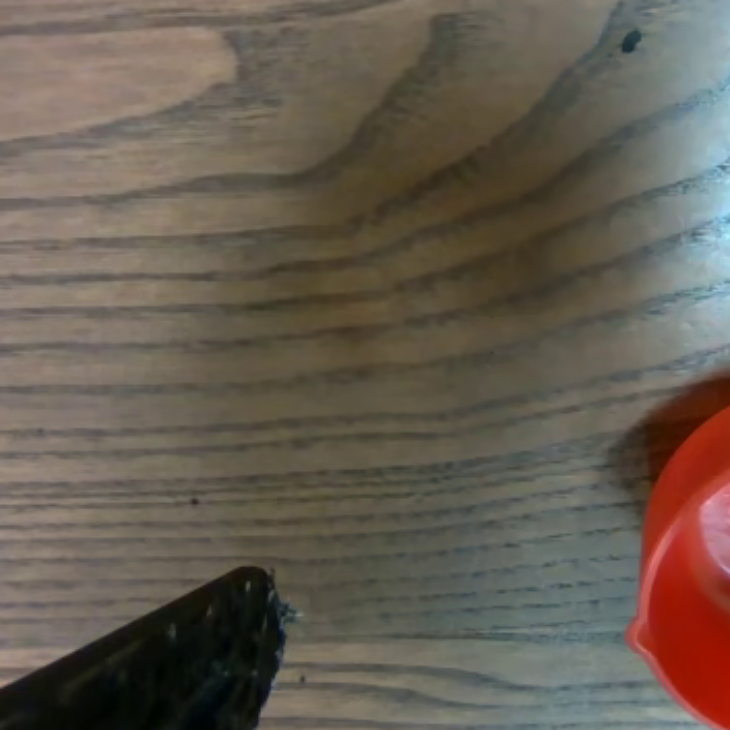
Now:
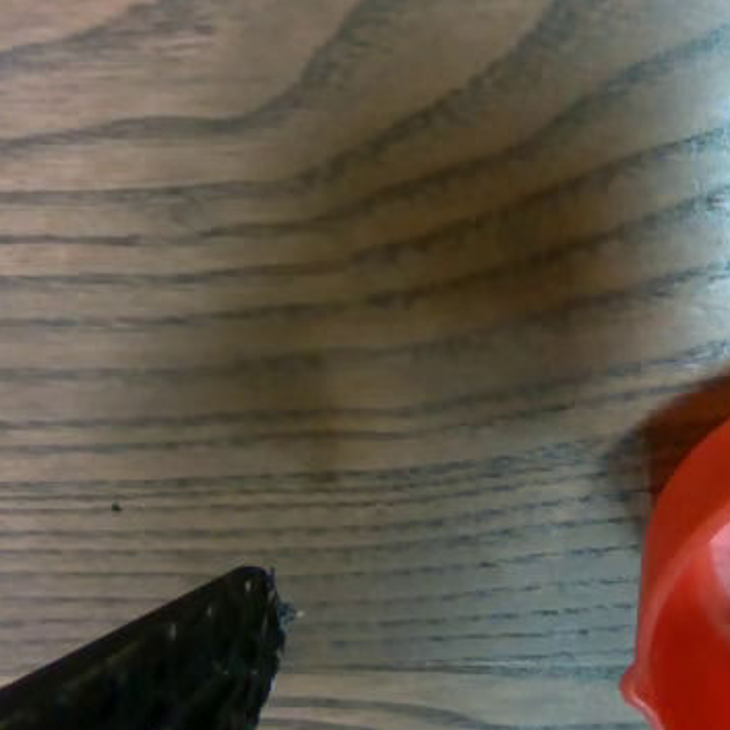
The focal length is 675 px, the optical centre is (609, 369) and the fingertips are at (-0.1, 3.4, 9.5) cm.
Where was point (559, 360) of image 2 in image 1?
[570, 369]
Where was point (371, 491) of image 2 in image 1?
[411, 483]
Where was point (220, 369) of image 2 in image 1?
[283, 382]
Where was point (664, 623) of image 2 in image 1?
[660, 583]
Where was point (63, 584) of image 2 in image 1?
[148, 568]
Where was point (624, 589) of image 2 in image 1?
[629, 564]
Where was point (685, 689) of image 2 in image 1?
[680, 641]
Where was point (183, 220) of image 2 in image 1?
[252, 258]
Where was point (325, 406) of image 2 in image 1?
[373, 411]
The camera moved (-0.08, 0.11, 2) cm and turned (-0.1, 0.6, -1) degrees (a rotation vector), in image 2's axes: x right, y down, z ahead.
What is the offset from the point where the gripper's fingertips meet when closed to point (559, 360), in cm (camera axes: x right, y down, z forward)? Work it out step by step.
Match in image 1: (570, 369)
Lens distortion: small
Corrected for the turn = (570, 369) rotated by (0.1, -0.6, 1) degrees = (563, 367)
Shift in y = 367 − 360 = 7 px, too small to triangulate
Depth ≈ 10.8 cm
Right of the camera = (x − centre x) × depth / focal length = (559 − 609) × 10.8 / 675 = -0.8 cm
Down from the camera = (y − centre y) × depth / focal length = (360 − 369) × 10.8 / 675 = -0.1 cm
Offset = (right, down, depth) − fingertips = (-0.8, -0.1, 10.8) − (-0.1, 3.4, 9.5) = (-0.7, -3.5, 1.3) cm
Would closing now pinch that exact spot? no
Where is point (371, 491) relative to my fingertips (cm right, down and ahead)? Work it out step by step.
Match in image 1: (411, 483)
Lens distortion: small
Corrected for the turn = (411, 483) rotated by (0.1, -0.6, 1) degrees = (401, 479)
Shift in x = 401 − 371 = 30 px
Pixels from centre = 401 − 609 = -208 px
Depth = (focal length × move right − pixels from centre × move ahead) / shift = (675 × (-0.08) − (-208) × 2) / 30 = (-54 − (-416)) / 30 = 362 / 30 = 12.1 cm
Right of the camera = (x − centre x) × depth / focal length = (371 − 609) × 12.1 / 675 = -4.3 cm
Down from the camera = (y − centre y) × depth / focal length = (491 − 369) × 12.1 / 675 = 2.2 cm
Offset = (right, down, depth) − fingertips = (-4.3, 2.2, 12.1) − (-0.1, 3.4, 9.5) = (-4.2, -1.2, 2.6) cm
Would closing now pinch that exact spot? no
